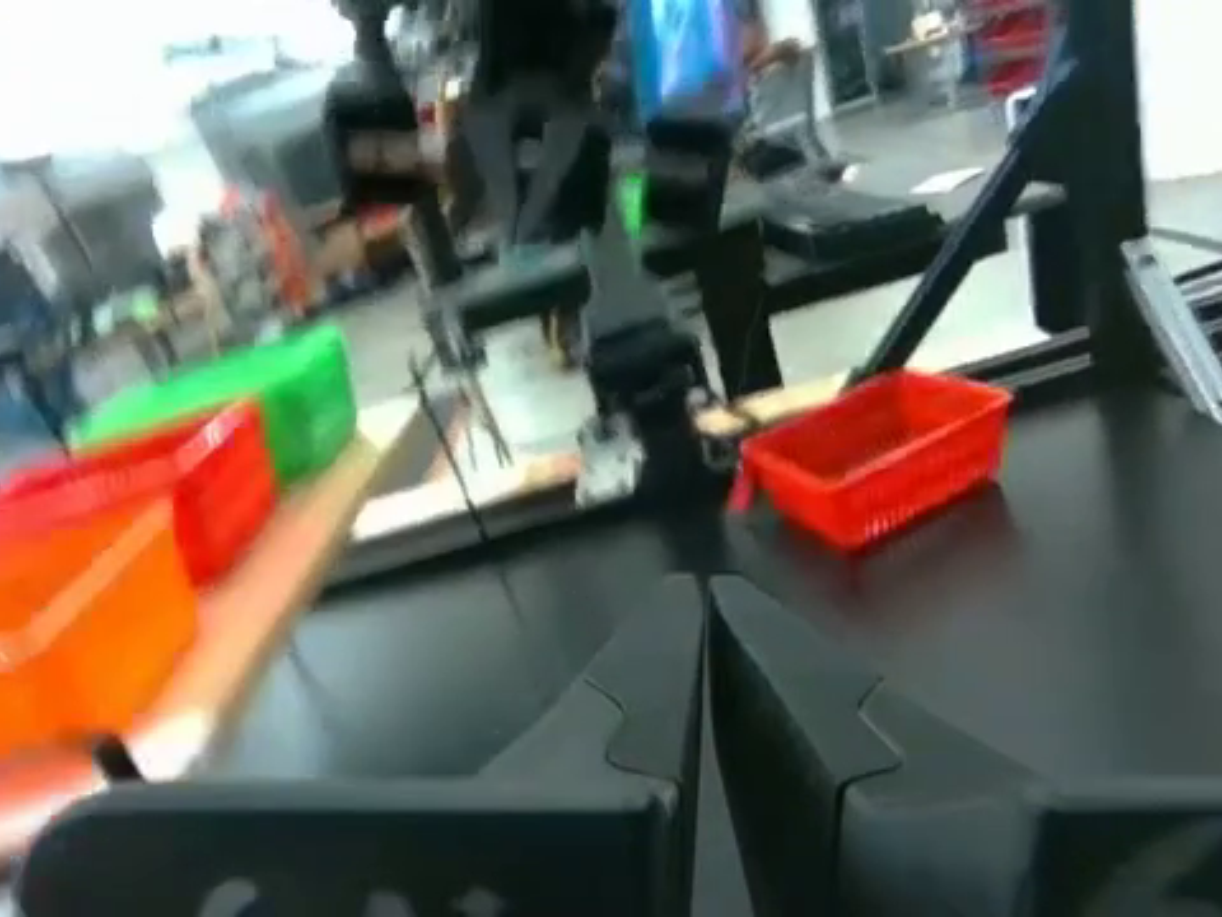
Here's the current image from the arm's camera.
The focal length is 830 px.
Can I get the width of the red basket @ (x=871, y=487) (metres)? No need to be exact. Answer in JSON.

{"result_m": 0.17}

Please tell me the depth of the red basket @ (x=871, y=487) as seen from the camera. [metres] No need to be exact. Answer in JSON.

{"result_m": 0.51}

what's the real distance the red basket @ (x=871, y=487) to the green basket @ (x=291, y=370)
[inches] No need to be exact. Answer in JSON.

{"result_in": 14}

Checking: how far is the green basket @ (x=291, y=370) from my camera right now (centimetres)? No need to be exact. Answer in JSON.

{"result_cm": 51}

